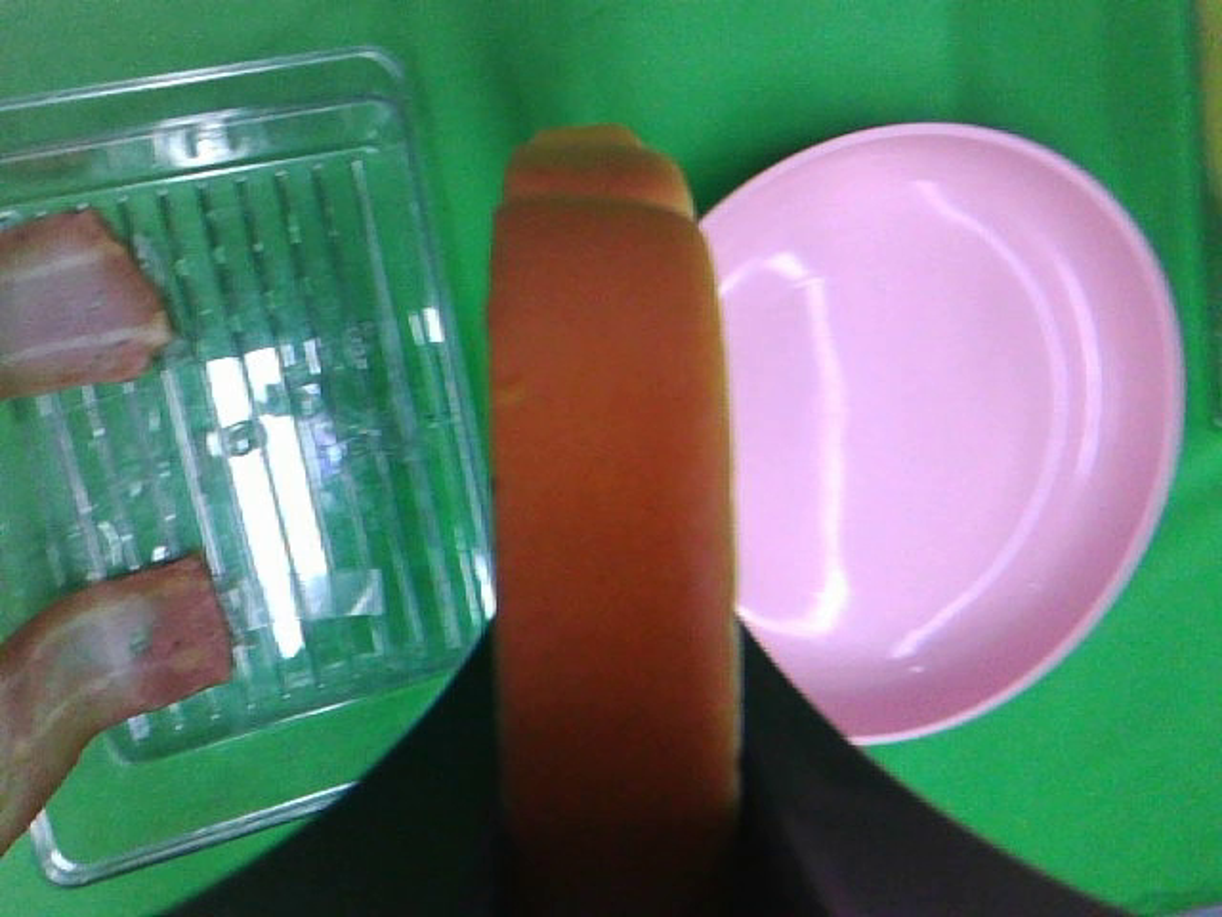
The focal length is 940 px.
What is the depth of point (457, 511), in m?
0.310
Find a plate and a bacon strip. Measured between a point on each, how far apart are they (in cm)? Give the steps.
Plate: at (948, 314), depth ~ 32.8 cm
Bacon strip: at (83, 316), depth ~ 27.4 cm
Difference across the image ~ 26.9 cm
Depth difference = 32.8 - 27.4 = 5.4 cm
Total distance = sqrt(difference across the image**2 + depth difference**2) = sqrt(26.9**2 + 5.4**2) = 27.4 cm
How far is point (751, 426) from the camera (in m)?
0.319
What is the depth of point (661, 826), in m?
0.068
